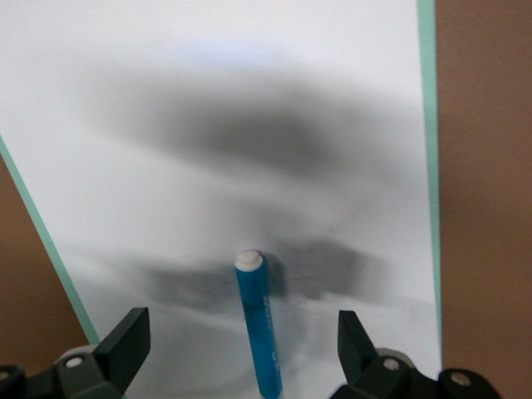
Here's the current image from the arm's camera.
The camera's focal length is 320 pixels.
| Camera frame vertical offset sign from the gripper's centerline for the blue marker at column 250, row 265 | Up. |
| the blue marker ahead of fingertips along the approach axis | 1.2 centimetres. |
